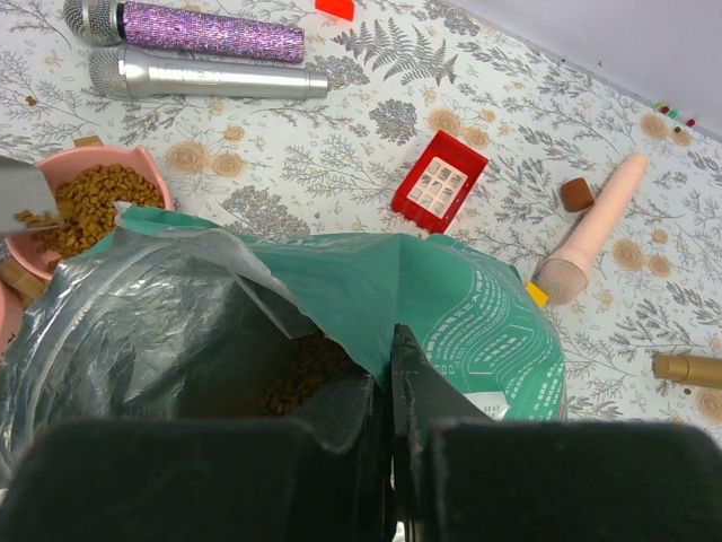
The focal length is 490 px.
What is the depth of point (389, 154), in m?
0.546
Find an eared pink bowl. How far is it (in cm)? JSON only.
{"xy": [73, 160], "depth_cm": 42.3}
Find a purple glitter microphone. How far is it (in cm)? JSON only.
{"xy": [243, 34], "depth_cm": 51.8}
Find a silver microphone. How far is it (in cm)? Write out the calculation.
Position in the image: (130, 73)
Endpoints: (89, 71), (323, 73)
Size in the image = √((323 − 89)² + (73 − 71)²) = 234 px
True size ≈ 22.8 cm
Depth = focal length × true size / size in the image = 490 × 22.8 / 234 = 47.7 cm
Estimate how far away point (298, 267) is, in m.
0.135
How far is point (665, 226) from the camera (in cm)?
58.9
